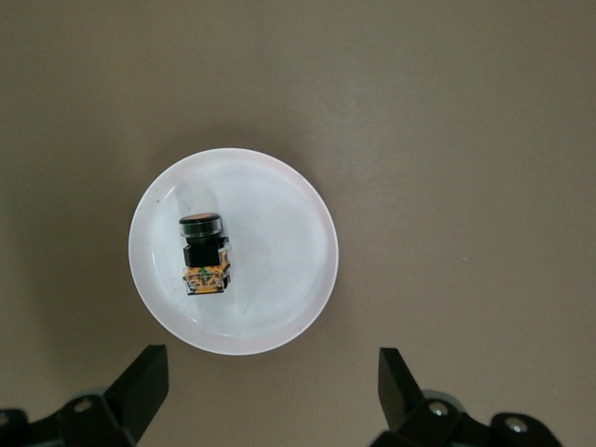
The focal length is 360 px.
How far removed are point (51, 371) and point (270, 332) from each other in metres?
0.226

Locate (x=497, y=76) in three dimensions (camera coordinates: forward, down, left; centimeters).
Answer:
(30.3, -12.6, -16.8)

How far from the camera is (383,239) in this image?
326 millimetres

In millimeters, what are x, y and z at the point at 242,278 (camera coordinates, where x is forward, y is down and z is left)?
(332, 50, 53)

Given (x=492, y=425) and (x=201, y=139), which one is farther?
(x=201, y=139)

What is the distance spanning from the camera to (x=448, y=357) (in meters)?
0.340

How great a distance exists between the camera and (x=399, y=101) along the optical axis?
30.9 cm

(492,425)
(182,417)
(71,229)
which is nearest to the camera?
(492,425)

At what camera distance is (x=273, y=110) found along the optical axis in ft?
1.027

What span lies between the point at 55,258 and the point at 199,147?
0.176 m

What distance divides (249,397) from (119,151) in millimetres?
263

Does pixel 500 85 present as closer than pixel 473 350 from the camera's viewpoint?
Yes

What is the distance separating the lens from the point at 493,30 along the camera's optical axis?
298 millimetres

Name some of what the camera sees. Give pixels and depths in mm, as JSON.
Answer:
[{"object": "pink plate", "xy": [279, 298], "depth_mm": 332}, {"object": "orange switch", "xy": [205, 254], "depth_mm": 300}]

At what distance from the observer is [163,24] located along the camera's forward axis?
1.002ft

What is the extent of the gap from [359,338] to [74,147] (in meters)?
0.315

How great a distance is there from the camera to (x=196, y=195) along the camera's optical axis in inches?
12.63

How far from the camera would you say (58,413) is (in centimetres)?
10.4
